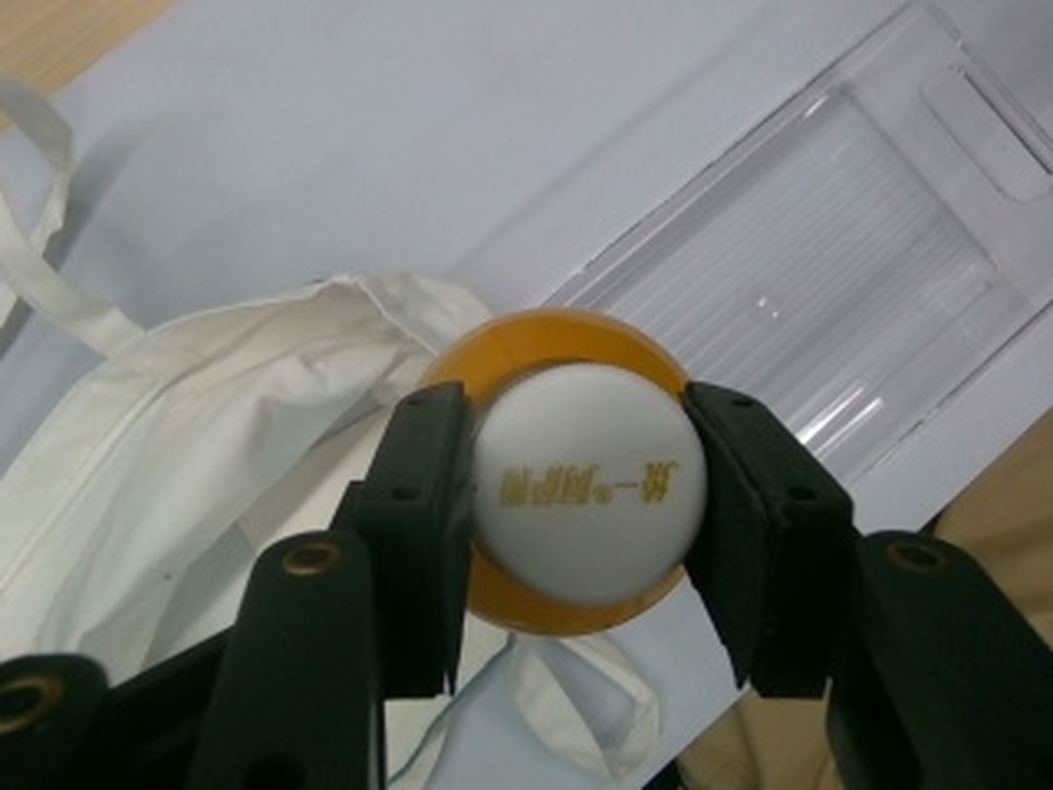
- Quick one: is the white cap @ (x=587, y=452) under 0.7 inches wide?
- No
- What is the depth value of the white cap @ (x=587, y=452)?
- 9.1 centimeters
